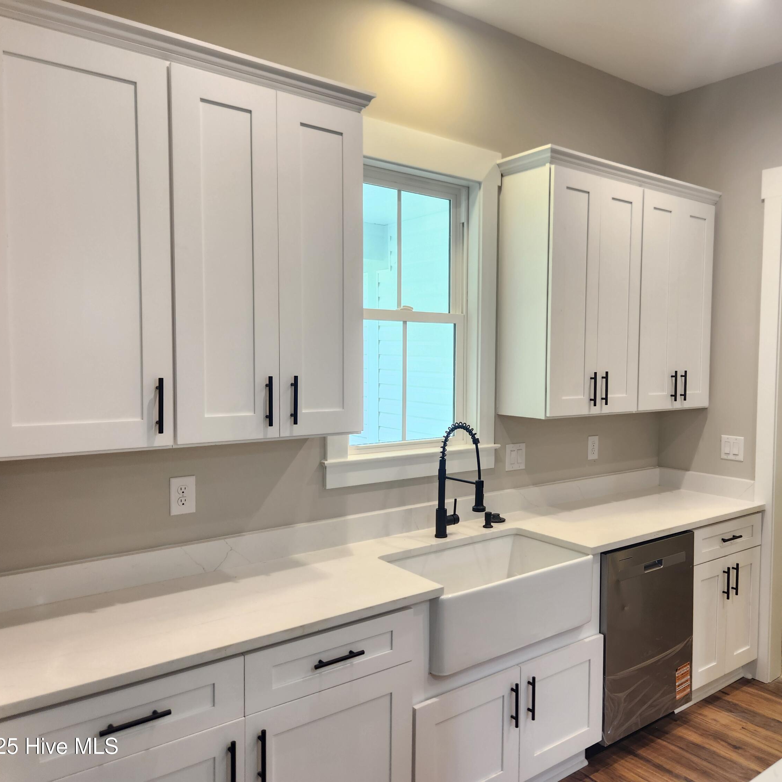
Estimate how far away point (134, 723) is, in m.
1.591
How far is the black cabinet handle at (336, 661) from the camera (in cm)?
191.5
